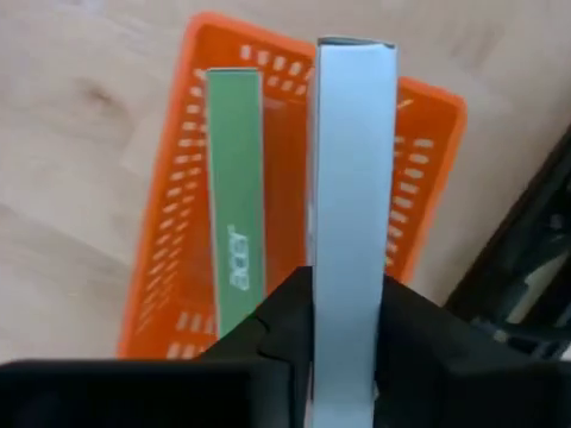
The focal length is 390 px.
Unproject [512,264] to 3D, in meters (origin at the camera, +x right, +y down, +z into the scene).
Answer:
(0.133, 0.030, 0.220)

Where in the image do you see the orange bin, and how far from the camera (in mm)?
[179,239], 194 mm

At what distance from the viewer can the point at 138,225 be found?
21.0 cm

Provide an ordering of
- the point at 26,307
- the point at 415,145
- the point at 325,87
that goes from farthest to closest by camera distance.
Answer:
the point at 26,307 > the point at 415,145 > the point at 325,87

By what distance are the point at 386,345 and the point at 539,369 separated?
45 millimetres

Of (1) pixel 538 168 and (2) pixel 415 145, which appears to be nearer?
(2) pixel 415 145

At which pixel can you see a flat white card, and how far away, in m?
(355, 192), 0.074 m

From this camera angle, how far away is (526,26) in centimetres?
21.0

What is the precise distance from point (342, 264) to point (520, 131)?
0.20 metres

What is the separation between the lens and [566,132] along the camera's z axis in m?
0.22

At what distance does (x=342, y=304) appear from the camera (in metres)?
0.08

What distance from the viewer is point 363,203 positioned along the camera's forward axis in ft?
0.24

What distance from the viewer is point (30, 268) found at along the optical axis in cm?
20.9

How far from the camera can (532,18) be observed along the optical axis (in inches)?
8.22

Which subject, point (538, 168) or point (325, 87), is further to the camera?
point (538, 168)

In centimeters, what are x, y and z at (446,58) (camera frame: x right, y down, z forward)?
(8.9, -8.6, 20.9)

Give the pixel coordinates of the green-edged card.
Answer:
[238,202]

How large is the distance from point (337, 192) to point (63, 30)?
184 mm

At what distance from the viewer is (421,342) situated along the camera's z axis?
6.4cm

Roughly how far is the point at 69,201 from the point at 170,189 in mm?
79
